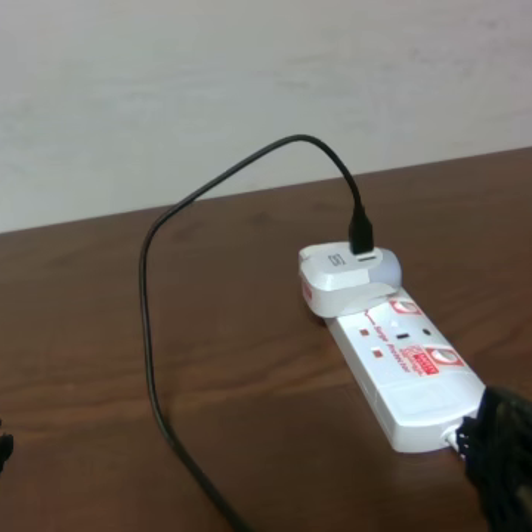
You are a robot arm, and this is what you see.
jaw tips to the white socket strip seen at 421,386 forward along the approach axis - 15 cm
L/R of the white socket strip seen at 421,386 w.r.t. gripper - right
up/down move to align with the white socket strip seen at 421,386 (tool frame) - 11 cm down
